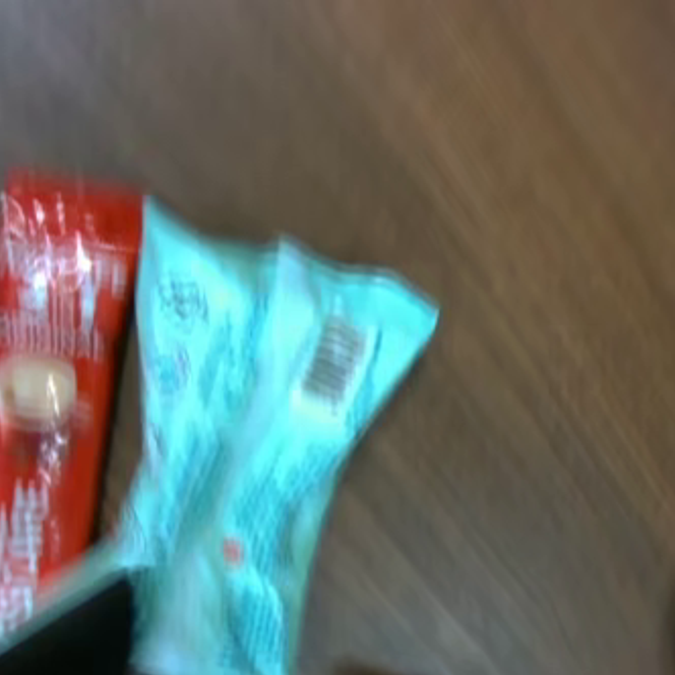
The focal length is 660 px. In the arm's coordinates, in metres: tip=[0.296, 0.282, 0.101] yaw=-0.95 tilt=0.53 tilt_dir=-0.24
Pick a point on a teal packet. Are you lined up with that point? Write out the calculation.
Teal packet: at (285, 336)
Spot straight below the gripper: (278, 466)
Gap right in the image: about 0.002 m
Gap up in the image: about 0.034 m
Image right, in the arm's axes = (cos(yaw), sin(yaw)) = (cos(-0.95), sin(-0.95)) = (0.582, -0.813)
Image up, in the arm's axes = (-sin(yaw), cos(yaw)) = (0.813, 0.582)
Move = gap right * image right + gap up * image up = 0.002 * (0.582, -0.813) + 0.034 * (0.813, 0.582) = (0.029, 0.018) m
Target = tip + move = (0.296, 0.282) + (0.029, 0.018) = (0.325, 0.300) m
Distance to move = sqrt(0.029^2 + 0.018^2) = 0.034 m
Lined up (within 0.02 m)? 0.034 >= 0.02, so no
